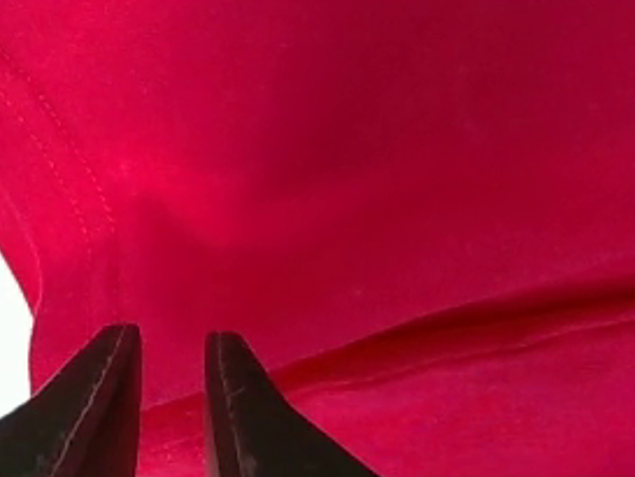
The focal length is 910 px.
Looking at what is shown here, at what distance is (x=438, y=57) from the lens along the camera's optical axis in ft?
0.52

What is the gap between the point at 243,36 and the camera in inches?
6.26

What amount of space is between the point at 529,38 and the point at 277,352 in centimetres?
7.9

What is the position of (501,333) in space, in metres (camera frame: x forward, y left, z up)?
(0.182, -0.035, -0.019)

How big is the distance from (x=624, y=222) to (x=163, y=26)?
88mm

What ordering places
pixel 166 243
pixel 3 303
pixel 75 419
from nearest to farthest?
pixel 75 419 < pixel 166 243 < pixel 3 303

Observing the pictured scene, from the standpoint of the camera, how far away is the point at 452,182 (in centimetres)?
17.0

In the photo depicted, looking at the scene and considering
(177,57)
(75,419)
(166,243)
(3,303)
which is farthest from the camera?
(3,303)

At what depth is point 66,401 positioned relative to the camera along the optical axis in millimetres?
106

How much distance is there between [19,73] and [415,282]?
0.278 ft

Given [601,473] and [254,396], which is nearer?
[254,396]

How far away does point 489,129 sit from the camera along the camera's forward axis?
164mm

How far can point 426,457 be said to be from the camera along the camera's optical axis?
0.20 m

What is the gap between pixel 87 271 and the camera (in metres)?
0.19

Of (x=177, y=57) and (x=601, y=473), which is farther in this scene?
(x=601, y=473)

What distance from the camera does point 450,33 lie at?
15.5 centimetres

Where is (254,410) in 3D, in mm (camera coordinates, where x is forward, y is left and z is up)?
(105, 7, -20)

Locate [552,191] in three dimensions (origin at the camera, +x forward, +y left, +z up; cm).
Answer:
(16.6, -4.1, 0.8)

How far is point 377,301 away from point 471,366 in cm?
2.4

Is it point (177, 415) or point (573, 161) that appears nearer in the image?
point (573, 161)

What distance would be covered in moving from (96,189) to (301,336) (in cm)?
5.1

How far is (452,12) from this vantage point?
0.15 m
